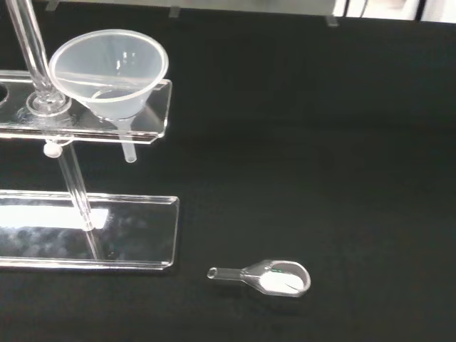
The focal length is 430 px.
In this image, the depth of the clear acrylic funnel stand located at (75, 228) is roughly 494 mm.
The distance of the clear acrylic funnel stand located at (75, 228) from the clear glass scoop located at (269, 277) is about 224 mm.
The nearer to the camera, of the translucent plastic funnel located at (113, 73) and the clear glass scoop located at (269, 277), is the translucent plastic funnel.
